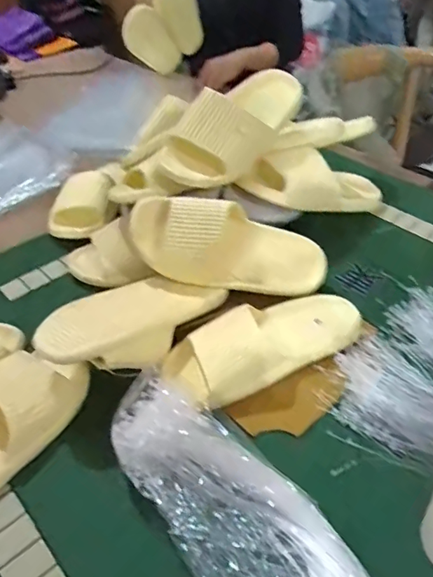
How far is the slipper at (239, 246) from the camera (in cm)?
62.6
